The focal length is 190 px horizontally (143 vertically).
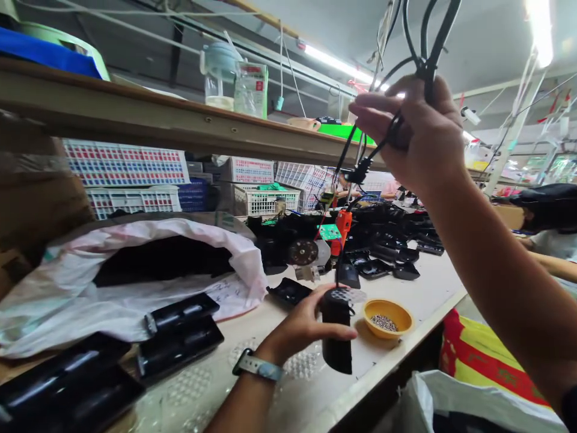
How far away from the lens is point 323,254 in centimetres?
25.2

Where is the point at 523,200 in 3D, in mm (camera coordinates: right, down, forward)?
(1065, -98, 708)

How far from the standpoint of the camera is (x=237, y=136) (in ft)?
1.179

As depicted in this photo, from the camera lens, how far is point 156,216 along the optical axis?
27.70 inches

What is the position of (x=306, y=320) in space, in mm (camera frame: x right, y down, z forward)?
(24, 177, 246)

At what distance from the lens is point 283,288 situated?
0.553 meters

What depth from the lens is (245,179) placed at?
2.682 m

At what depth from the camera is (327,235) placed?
271 millimetres

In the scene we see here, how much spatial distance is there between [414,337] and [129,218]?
0.834 metres

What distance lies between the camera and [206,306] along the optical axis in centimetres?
48.8

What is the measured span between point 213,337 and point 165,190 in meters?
1.626

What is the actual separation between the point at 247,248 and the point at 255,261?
0.049 m

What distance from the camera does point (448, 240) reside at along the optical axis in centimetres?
17.2

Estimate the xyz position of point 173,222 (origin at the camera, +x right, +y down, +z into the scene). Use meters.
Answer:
(-0.227, 0.016, 0.424)

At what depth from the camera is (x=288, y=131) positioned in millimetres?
370
